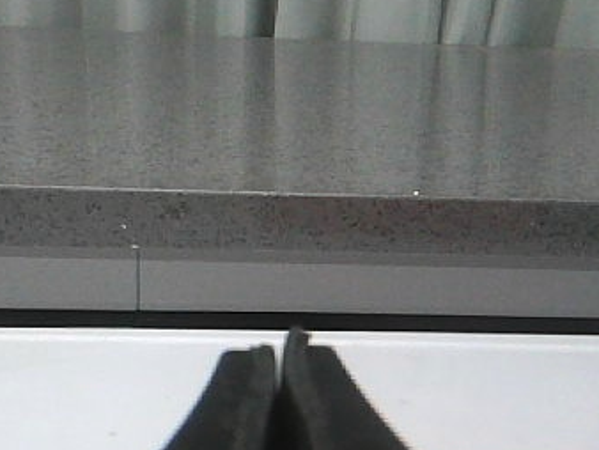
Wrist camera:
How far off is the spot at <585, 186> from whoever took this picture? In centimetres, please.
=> 59 centimetres.
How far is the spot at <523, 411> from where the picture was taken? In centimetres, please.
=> 51 centimetres.
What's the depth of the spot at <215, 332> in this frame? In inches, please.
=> 23 inches.
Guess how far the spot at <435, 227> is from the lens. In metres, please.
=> 0.57 metres.
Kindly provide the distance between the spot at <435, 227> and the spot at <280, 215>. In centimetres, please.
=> 10 centimetres.
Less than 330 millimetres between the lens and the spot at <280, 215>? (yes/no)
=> No.
